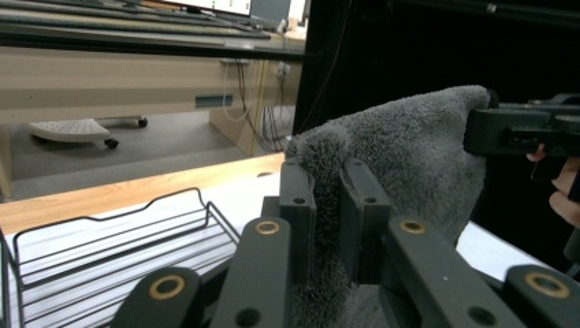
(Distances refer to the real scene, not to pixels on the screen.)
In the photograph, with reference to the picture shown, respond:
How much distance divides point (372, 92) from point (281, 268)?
1.611 meters

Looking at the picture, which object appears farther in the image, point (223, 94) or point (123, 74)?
point (223, 94)

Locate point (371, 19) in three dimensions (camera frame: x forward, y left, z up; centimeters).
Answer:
(141.8, -39.7, 69.2)

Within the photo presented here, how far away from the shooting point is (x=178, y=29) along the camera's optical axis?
1251 millimetres

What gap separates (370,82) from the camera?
1560mm

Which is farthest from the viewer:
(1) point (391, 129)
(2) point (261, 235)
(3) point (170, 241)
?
(3) point (170, 241)

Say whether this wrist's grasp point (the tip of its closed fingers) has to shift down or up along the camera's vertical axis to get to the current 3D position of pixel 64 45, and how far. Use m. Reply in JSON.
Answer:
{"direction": "up", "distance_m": 0.338}

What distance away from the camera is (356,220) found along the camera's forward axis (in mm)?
78

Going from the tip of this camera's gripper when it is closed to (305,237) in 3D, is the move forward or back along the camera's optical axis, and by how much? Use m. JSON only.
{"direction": "back", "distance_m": 0.034}

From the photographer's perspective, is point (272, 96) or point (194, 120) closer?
point (272, 96)

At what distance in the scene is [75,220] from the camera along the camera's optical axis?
14.99 inches

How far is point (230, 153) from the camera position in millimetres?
1859

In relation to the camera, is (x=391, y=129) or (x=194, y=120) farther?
(x=194, y=120)

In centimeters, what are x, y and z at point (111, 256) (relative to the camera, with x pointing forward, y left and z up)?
(34.3, 20.7, -10.9)

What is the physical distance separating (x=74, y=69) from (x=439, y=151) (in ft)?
4.567

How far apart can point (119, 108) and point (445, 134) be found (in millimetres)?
1441

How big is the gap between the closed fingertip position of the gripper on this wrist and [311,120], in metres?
1.503

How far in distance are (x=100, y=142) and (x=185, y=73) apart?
702mm

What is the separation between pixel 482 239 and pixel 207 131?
1.839 metres

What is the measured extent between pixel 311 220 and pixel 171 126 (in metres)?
2.132

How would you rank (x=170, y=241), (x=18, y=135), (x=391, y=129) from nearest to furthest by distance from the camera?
(x=391, y=129) < (x=170, y=241) < (x=18, y=135)

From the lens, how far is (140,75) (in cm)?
129.3

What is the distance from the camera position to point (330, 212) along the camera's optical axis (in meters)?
0.098

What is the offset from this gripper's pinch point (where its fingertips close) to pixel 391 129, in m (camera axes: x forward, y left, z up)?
(0.009, -0.032, 0.021)

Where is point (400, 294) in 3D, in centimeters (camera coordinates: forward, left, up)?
(6.7, -2.5, -3.0)

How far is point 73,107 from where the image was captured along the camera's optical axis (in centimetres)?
118.7

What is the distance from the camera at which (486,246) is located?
1.591ft
